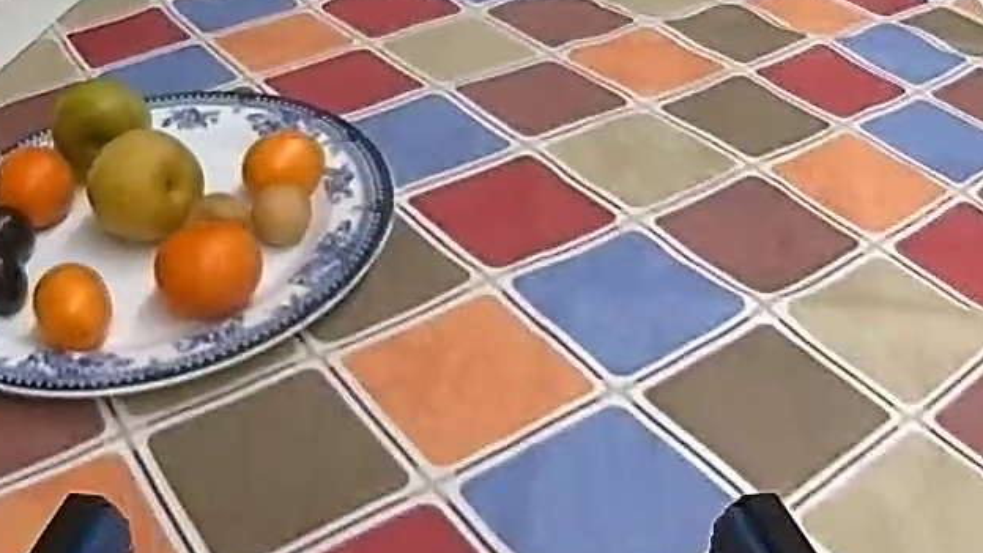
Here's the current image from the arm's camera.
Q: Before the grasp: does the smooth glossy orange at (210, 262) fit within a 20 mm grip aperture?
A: no
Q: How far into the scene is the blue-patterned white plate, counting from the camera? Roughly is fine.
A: About 341 mm from the camera.
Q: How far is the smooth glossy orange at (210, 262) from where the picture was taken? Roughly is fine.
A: 351 mm or so.
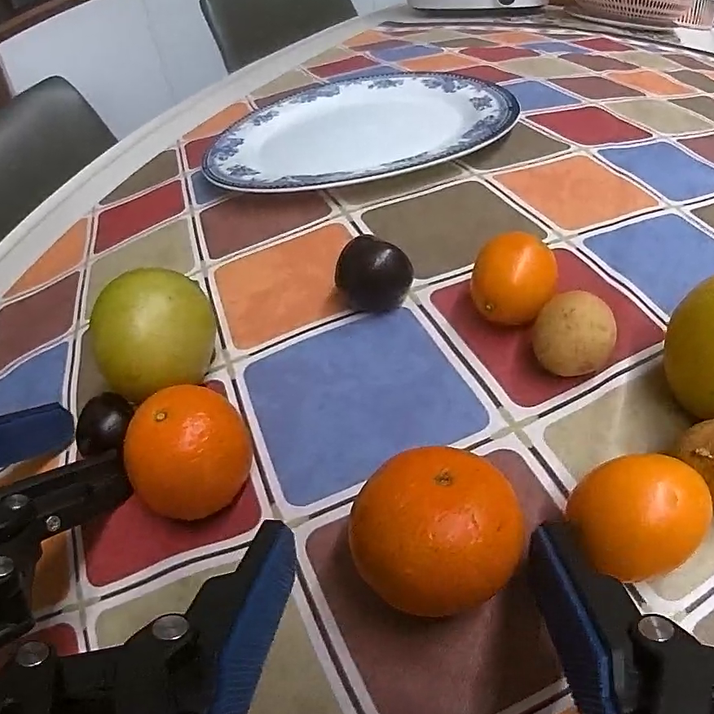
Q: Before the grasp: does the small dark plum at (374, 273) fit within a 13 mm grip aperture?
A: no
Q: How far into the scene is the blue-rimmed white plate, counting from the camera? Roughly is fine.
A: About 309 mm from the camera.
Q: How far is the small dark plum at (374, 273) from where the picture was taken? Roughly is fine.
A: 175 mm or so.
